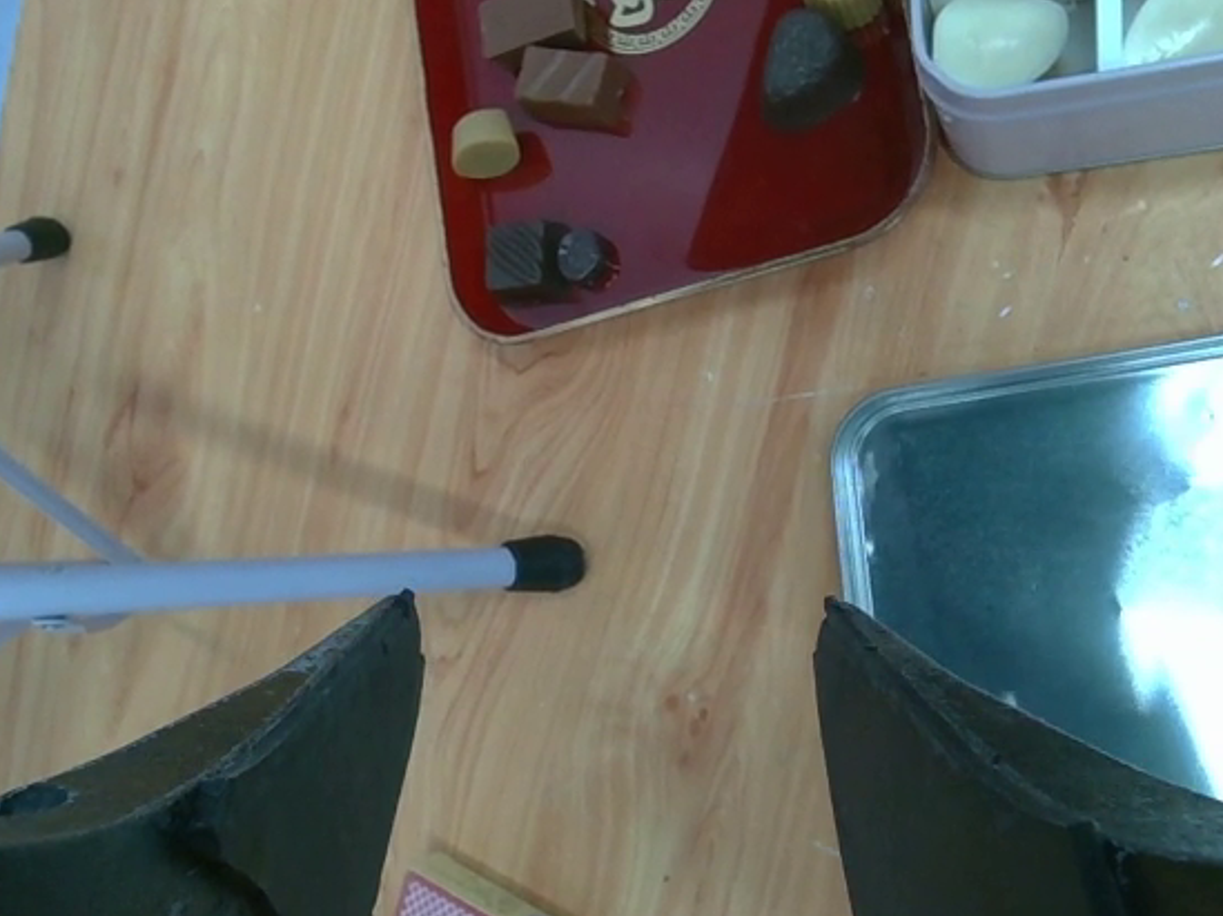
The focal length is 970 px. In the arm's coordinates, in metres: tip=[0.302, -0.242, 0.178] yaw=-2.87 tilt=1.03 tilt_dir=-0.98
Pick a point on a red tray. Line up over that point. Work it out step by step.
Red tray: pixel (722, 199)
Where the gripper would land: (865, 592)
Error right in the picture ≈ -0.043 m
Error up in the picture ≈ 0.127 m
Picture right, in the arm's axes = (cos(yaw), sin(yaw)) = (cos(-2.87), sin(-2.87)) = (-0.963, -0.268)
Picture up, in the arm's axes = (-sin(yaw), cos(yaw)) = (0.268, -0.963)
Move = error right × picture right + error up × picture up = -0.043 × (-0.963, -0.268) + 0.127 × (0.268, -0.963) = (0.075, -0.111) m
Target = tip + move = (0.302, -0.242) + (0.075, -0.111) = (0.377, -0.353) m
Length of the move = √(0.075² + (-0.111)²) = 0.134 m
Lined up to begin with (within 0.02 m)? 0.134 ≥ 0.02, so no
